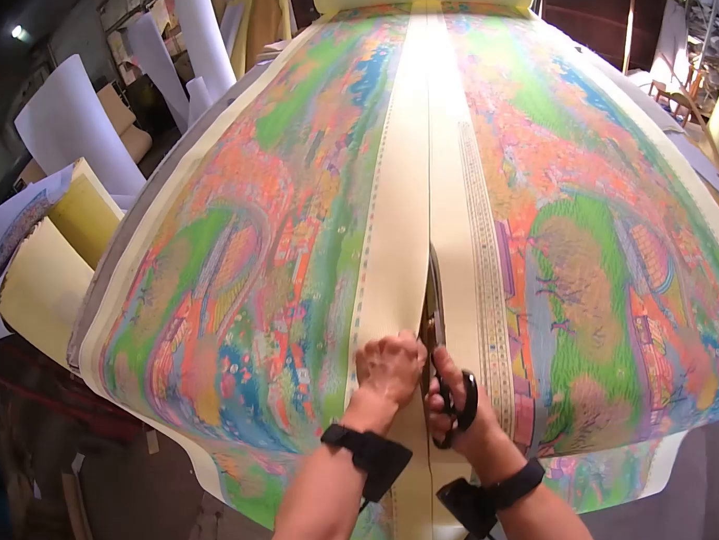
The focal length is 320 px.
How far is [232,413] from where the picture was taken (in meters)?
0.383

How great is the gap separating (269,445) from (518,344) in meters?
0.360

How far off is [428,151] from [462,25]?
1.378m

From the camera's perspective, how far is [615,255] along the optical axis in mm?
397

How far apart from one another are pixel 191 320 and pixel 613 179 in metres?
0.856

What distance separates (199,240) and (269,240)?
18.3 cm

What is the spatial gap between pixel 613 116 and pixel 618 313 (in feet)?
2.376

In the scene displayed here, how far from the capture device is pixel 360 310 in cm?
42.1

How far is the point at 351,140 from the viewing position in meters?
0.673

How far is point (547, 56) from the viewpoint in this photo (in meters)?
0.987

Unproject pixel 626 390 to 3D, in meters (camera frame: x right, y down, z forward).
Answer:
(0.327, 0.149, 0.277)

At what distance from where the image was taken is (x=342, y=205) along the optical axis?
0.556 metres

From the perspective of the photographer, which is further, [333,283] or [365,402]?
[333,283]

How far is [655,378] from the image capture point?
269 millimetres

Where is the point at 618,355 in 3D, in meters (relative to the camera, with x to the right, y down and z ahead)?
(0.329, 0.108, 0.304)

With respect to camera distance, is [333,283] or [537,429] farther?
[333,283]

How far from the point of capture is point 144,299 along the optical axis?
0.549 meters

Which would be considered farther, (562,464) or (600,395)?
(562,464)

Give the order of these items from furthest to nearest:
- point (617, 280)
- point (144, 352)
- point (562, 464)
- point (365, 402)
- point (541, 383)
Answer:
point (562, 464) → point (144, 352) → point (617, 280) → point (541, 383) → point (365, 402)

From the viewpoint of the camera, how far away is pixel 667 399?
25.0 centimetres

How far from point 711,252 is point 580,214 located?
0.335 meters

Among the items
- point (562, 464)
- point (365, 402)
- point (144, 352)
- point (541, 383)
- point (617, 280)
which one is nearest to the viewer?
point (365, 402)

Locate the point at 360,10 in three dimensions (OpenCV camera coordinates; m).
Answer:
(-0.099, -1.813, 1.718)
